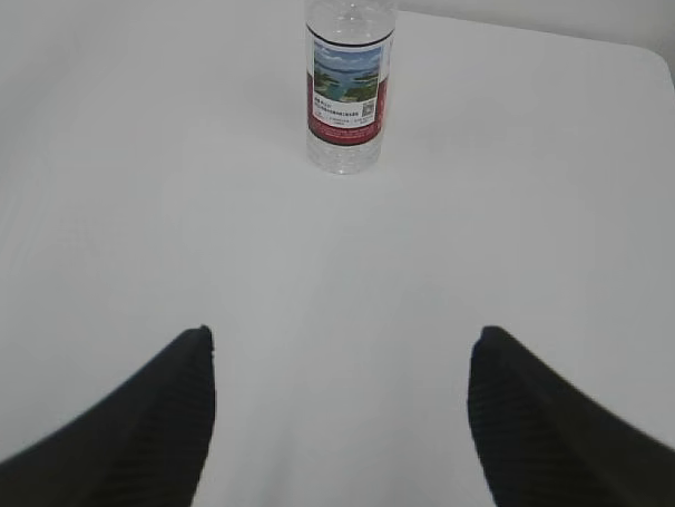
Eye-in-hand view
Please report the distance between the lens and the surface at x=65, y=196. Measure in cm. Roughly 42.7 cm.
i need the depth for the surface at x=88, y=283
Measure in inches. Somewhere near 15.1 in.
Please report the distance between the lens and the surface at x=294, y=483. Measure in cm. 31.4 cm.
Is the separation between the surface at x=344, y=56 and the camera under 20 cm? No
